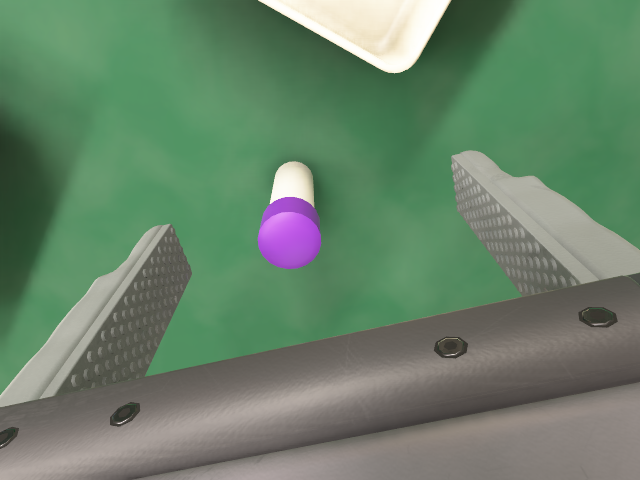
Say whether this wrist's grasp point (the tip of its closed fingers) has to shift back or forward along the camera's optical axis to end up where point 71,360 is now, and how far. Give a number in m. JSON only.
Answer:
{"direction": "back", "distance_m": 0.074}

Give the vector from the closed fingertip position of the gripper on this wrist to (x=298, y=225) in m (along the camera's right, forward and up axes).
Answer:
(-0.006, -0.014, -0.004)

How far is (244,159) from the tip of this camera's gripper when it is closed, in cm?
7.0

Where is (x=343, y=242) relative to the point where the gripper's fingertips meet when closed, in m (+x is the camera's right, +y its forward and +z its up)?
(0.015, 0.073, -0.010)

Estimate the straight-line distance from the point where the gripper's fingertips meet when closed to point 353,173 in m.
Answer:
0.06

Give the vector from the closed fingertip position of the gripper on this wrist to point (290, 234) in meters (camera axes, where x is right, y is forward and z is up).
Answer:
(-0.009, -0.013, -0.007)

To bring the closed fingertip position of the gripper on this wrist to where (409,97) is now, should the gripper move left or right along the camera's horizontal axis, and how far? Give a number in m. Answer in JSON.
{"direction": "right", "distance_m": 0.045}

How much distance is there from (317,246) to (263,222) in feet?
0.07

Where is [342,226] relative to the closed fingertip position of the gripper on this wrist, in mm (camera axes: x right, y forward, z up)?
(14, 69, -2)

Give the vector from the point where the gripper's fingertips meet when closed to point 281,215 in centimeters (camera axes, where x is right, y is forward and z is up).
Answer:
(-1.2, -1.5, 0.0)

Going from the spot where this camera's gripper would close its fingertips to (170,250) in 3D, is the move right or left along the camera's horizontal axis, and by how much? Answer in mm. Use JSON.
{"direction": "left", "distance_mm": 55}

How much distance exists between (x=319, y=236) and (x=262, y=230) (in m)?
0.02

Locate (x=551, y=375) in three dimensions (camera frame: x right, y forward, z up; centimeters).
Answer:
(2.9, 5.9, -1.7)

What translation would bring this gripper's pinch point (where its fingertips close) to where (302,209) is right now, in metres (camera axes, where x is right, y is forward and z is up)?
(-0.005, -0.009, 0.003)

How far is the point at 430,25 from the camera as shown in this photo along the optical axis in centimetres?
16.7

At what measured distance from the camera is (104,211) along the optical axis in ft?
0.81

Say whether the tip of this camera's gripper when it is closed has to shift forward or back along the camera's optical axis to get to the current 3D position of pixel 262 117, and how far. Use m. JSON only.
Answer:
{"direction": "forward", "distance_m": 0.042}

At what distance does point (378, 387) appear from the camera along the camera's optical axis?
64 millimetres

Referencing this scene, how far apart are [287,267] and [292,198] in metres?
0.03

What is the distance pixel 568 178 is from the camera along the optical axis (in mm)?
246
